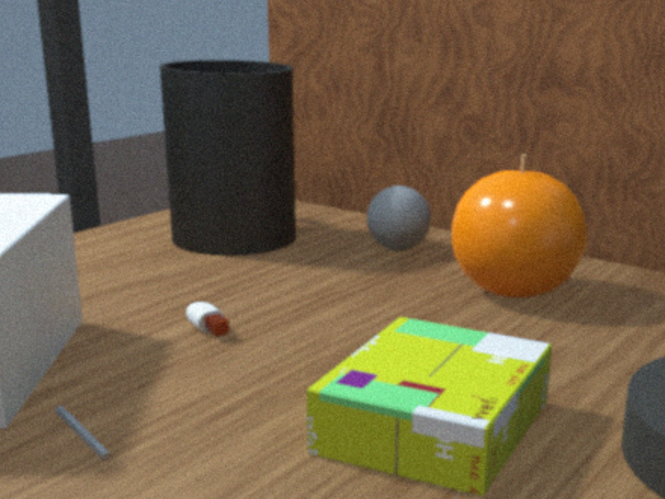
How far does the mug at (230,156) lie from the point of view of this shot? Round it. Answer: 58 centimeters.
Quick check: how far is the plug at (207,318) from the mug at (230,156)? Round it. Answer: 15 centimeters.
For this image, determine the depth of the surface at (646,348). Round it. Answer: 45 centimeters.
Is it more than 30 centimeters from the camera to the plug at (207,318)? Reply YES or NO. Answer: YES.
What's the z-distance of the surface at (358,360) from the camera? Round it. Answer: 37 centimeters.
